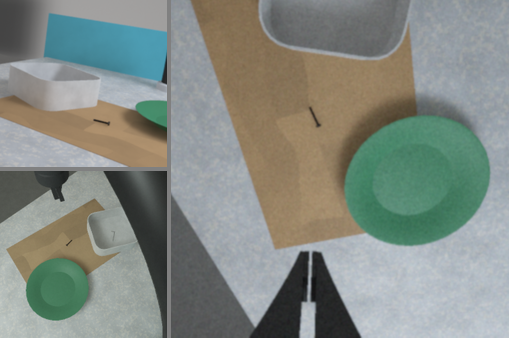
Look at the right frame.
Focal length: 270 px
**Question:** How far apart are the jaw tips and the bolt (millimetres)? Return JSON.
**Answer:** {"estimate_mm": 260}

